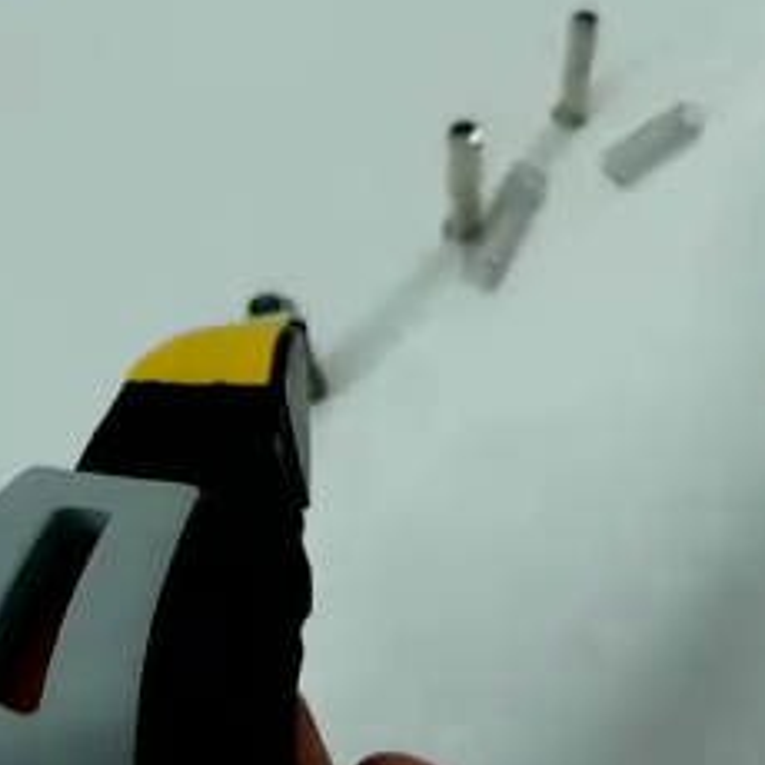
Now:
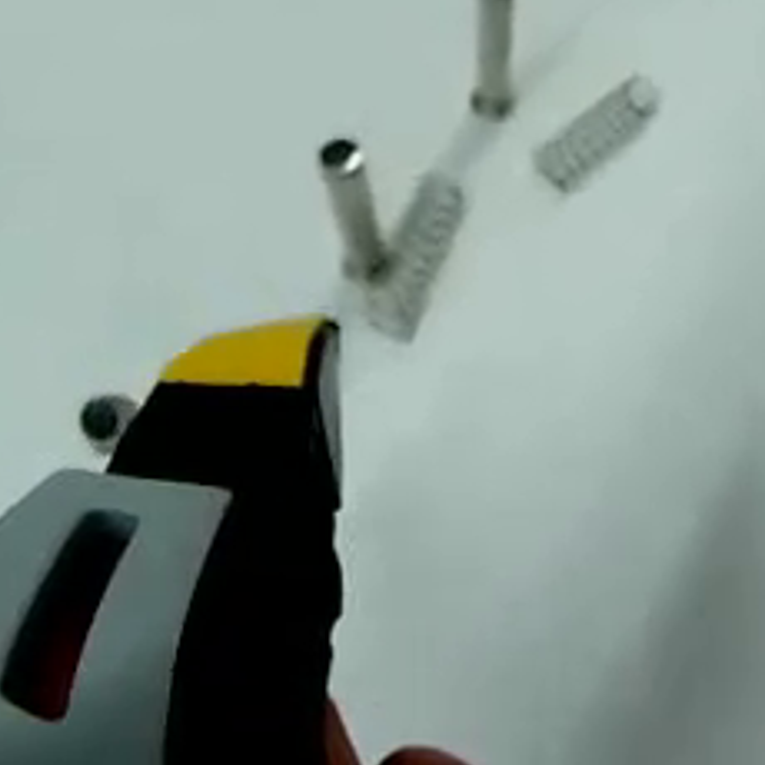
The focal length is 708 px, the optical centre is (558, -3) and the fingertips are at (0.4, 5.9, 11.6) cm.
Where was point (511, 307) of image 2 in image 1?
[577, 273]
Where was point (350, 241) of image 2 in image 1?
[457, 205]
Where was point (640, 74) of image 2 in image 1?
[690, 100]
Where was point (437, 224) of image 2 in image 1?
[522, 203]
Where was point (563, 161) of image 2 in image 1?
[624, 164]
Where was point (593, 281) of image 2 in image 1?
[644, 258]
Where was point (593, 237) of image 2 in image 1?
[647, 230]
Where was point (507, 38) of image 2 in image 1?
[588, 62]
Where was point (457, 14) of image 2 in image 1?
[545, 40]
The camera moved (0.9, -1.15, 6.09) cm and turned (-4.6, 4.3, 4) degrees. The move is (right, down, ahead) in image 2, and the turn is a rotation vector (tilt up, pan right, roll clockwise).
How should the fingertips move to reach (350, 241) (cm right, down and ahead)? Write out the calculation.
Match in image 1: (457, 205)
Lens distortion: too large to triangulate
Depth by eye ≈ 18.4 cm
Right of the camera ≈ -5.8 cm
Down from the camera ≈ 6.8 cm
Offset = (right, down, depth) - fingertips = (-5.8, 6.8, 18.4) - (0.4, 5.9, 11.6) = (-6.2, 0.9, 6.8) cm
Is that point where the fingertips would close? no
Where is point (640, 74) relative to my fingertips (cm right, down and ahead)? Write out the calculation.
Match in image 1: (690, 100)
Lens distortion: small
With the camera's turn undone = (690, 100) rotated by (4.6, -4.3, -4) degrees = (640, 34)
Disparity in y = 34 - 74 = -40 px
Pixels from centre = 34 - (-3) = 37 px
Depth = (focal length * move down - pixels from centre * move ahead) / disparity = (708 * (-1.15) - 37 * 6.09) / (-40) = (-814.2 - 225.33) / (-40) = -1039.53 / (-40) = 26.0 cm
Right of the camera = (x - centre x) * depth / focal length = (640 - 558) * 26.0 / 708 = 3.0 cm
Down from the camera = (y - centre y) * depth / focal length = (74 - (-3)) * 26.0 / 708 = 2.8 cm
Offset = (right, down, depth) - fingertips = (3.0, 2.8, 26.0) - (0.4, 5.9, 11.6) = (2.6, -3.1, 14.4) cm
Is that point where the fingertips would close? no
